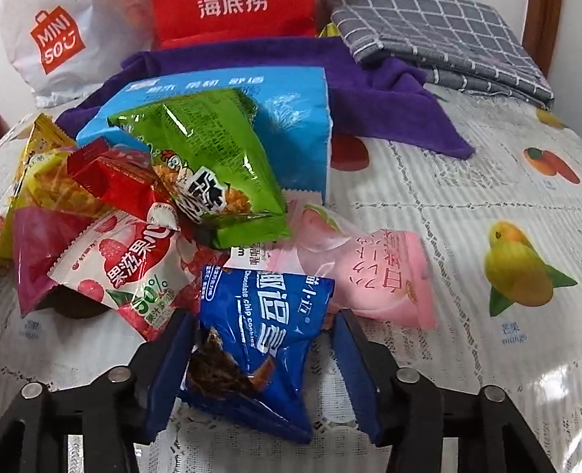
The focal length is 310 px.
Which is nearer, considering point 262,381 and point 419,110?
point 262,381

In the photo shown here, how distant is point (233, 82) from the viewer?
16.8cm

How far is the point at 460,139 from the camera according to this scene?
21.4 cm

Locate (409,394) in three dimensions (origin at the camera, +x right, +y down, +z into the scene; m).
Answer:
(0.031, 0.040, 0.067)

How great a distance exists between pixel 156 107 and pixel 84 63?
38.2 centimetres

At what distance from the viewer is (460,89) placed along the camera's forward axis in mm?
318

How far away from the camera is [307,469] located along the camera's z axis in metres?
0.088

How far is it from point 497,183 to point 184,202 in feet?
0.714

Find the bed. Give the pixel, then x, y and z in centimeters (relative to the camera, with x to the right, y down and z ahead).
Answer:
(508, 175), at (17.9, -4.9, 20.3)

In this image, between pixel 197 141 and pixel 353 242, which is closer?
pixel 197 141

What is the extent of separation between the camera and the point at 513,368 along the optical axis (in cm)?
10.5

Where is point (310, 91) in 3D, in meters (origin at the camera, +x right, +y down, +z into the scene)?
(0.012, -0.080, 0.158)

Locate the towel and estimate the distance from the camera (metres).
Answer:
(382, 95), 0.211 metres

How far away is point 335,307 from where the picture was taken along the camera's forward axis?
0.385 feet

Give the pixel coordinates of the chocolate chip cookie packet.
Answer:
[258, 326]

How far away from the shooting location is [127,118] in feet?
0.343

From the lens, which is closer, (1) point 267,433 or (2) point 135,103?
(1) point 267,433

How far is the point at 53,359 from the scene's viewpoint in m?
0.108

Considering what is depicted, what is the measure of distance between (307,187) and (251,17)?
1.052 feet

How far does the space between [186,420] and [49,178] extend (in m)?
0.132
